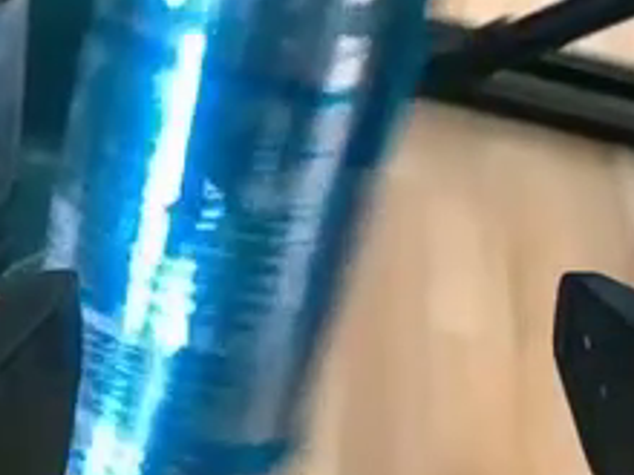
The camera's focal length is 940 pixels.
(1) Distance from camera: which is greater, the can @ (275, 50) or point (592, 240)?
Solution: The farther one is point (592, 240).
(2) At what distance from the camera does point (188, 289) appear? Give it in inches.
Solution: About 5.2 in.
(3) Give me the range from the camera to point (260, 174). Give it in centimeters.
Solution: Roughly 12.8 cm.
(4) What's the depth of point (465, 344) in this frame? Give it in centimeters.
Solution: Maybe 48.9 cm.
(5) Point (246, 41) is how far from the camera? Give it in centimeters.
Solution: 12.1 cm from the camera.
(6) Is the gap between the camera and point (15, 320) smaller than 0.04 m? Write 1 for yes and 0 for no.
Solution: 0
